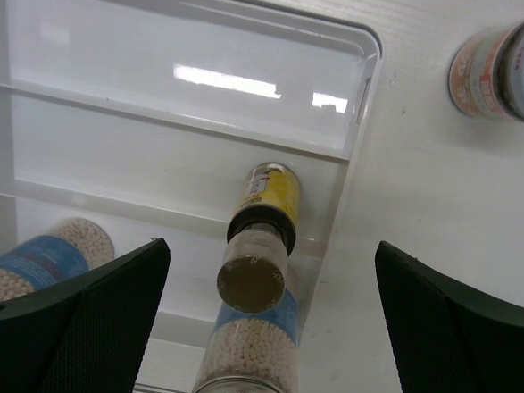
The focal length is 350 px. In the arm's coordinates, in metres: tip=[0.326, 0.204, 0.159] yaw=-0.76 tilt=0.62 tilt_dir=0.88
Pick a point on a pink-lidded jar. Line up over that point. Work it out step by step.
Pink-lidded jar: at (511, 72)
Spot straight below the gripper: (271, 248)
Error right in the image ≈ 0.120 m
Error up in the image ≈ 0.078 m
Image right, in the arm's axes = (cos(yaw), sin(yaw)) = (cos(-0.76), sin(-0.76)) = (0.725, -0.689)
Image up, in the arm's axes = (-sin(yaw), cos(yaw)) = (0.689, 0.725)
Move = error right × image right + error up × image up = 0.120 × (0.725, -0.689) + 0.078 × (0.689, 0.725) = (0.141, -0.026) m
New position = tip + move = (0.326, 0.204) + (0.141, -0.026) = (0.467, 0.178) m
Distance to move = √(0.141² + (-0.026)²) = 0.143 m
Already lined up (within 0.02 m)? 0.143 ≥ 0.02, so no
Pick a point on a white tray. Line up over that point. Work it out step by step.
White tray: at (145, 99)
Spot straight below the gripper: (271, 248)
Error right in the image ≈ -0.109 m
Error up in the image ≈ 0.065 m
Image right, in the arm's axes = (cos(yaw), sin(yaw)) = (cos(-0.76), sin(-0.76)) = (0.725, -0.689)
Image up, in the arm's axes = (-sin(yaw), cos(yaw)) = (0.689, 0.725)
Move = error right × image right + error up × image up = -0.109 × (0.725, -0.689) + 0.065 × (0.689, 0.725) = (-0.034, 0.122) m
New position = tip + move = (0.326, 0.204) + (-0.034, 0.122) = (0.292, 0.326) m
Distance to move = √((-0.034)² + 0.122²) = 0.127 m
Already lined up (within 0.02 m)? 0.127 ≥ 0.02, so no
